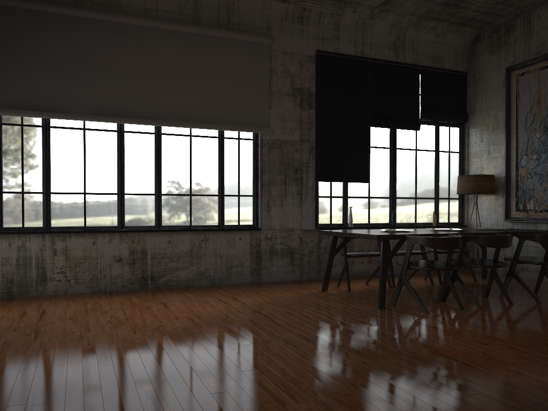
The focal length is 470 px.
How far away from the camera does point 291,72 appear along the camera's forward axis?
891 cm

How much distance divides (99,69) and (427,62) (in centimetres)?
664

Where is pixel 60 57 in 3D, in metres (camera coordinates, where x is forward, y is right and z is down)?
(7.35, -3.31, -2.53)

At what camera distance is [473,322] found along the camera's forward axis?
18.4 feet

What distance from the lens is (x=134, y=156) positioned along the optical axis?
26.1 ft

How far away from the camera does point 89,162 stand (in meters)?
7.67

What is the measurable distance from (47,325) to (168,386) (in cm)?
264

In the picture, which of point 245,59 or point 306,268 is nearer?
point 245,59

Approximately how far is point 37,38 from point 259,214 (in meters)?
4.52

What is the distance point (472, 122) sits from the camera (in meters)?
10.5

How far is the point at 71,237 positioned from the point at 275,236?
3.49 metres

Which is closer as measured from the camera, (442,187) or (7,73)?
(7,73)

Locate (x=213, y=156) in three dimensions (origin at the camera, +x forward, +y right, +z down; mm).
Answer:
(8472, -1075, -1148)

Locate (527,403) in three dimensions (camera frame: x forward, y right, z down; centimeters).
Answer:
(325, 174, 126)

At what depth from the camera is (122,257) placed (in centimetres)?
781

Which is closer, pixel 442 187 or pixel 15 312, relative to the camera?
pixel 15 312

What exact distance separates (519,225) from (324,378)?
23.9ft

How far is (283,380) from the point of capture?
3.70 meters

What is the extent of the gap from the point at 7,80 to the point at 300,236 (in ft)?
17.9

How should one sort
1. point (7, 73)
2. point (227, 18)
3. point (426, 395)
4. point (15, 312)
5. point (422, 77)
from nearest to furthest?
point (426, 395) → point (15, 312) → point (7, 73) → point (227, 18) → point (422, 77)

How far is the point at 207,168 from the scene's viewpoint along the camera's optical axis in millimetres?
8428

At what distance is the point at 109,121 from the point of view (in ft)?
24.8

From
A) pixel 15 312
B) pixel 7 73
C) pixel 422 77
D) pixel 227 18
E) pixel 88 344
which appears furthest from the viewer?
pixel 422 77
